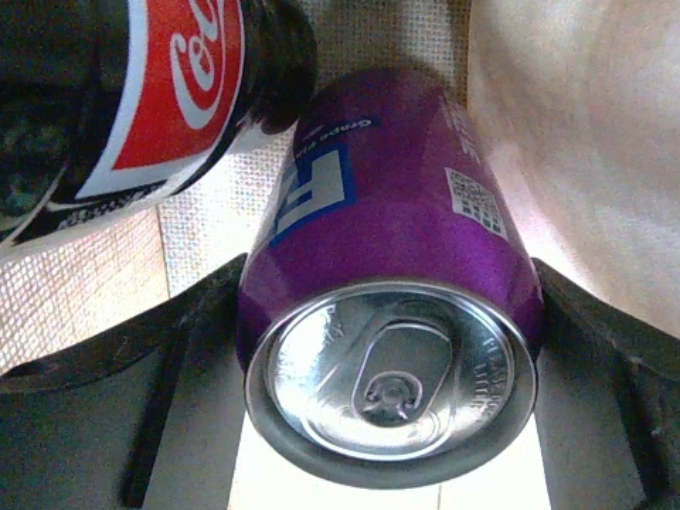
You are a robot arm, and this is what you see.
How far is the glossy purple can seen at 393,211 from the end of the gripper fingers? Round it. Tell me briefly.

4 cm away.

